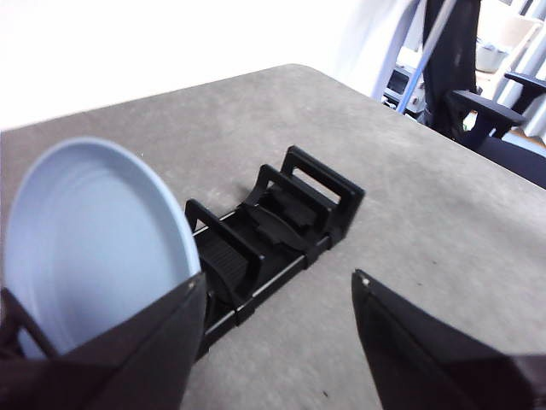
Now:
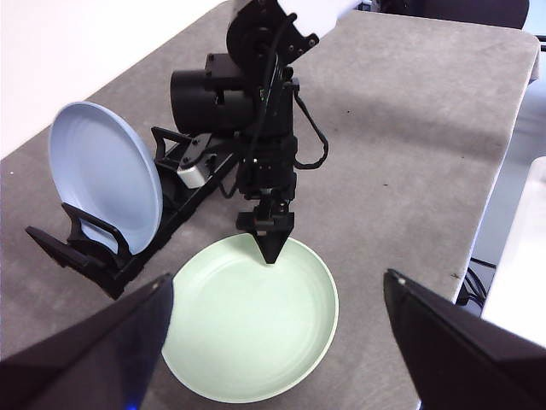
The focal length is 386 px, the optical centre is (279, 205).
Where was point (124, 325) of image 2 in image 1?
on the gripper
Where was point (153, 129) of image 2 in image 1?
[189, 203]
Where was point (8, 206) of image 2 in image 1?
out of view
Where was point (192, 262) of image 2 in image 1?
out of view
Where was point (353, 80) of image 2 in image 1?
[438, 220]
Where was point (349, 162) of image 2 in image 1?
hidden
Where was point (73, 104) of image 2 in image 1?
[99, 143]
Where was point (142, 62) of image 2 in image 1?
[185, 92]
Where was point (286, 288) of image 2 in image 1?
out of view
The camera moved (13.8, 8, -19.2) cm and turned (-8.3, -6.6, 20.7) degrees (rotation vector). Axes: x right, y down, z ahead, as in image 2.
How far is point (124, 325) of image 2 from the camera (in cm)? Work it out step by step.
In image 1: it moves with the camera, so can't triangulate
Estimated depth ≈ 9.6 cm
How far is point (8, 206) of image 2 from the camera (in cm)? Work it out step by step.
In image 1: out of view, so can't triangulate
Estimated depth ≈ 62.6 cm
